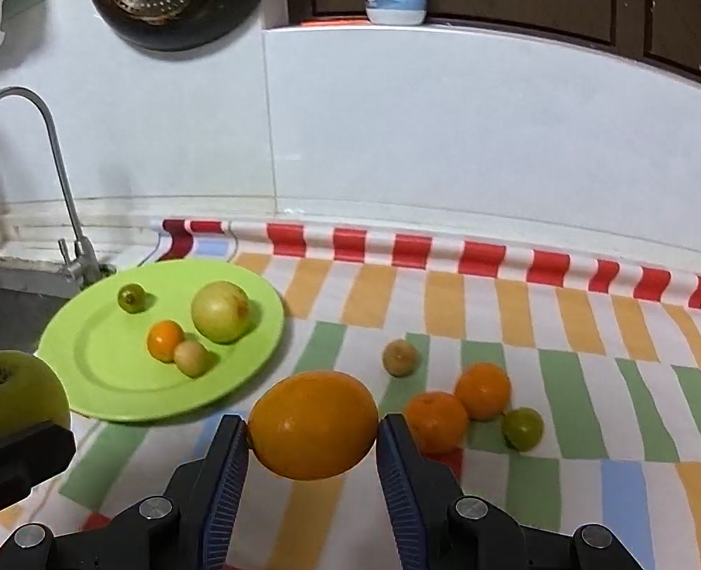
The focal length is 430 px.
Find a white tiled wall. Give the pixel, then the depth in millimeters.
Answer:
(482, 121), 387 millimeters

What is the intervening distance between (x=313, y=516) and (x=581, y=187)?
0.392 meters

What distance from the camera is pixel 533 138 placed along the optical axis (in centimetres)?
38.4

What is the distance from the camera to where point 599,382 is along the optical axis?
311mm

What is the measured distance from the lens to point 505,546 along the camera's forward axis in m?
0.065

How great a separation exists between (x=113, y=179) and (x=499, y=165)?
0.466 meters

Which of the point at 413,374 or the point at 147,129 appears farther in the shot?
the point at 147,129

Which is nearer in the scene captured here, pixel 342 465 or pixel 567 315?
pixel 342 465

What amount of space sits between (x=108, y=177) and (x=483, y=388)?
50.6 cm

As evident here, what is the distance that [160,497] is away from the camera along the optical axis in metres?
0.074

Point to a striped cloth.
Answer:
(622, 388)

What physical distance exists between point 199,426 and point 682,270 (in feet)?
1.686

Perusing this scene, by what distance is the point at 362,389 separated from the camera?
121mm

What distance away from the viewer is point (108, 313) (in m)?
0.368

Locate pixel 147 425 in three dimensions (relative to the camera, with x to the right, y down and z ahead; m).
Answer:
(-0.141, 0.098, 0.269)

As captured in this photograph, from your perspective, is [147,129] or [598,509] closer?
[598,509]

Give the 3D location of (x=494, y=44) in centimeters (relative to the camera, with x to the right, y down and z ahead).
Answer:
(13.8, -22.3, 34.4)

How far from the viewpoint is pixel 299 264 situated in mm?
465

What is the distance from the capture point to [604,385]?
308mm
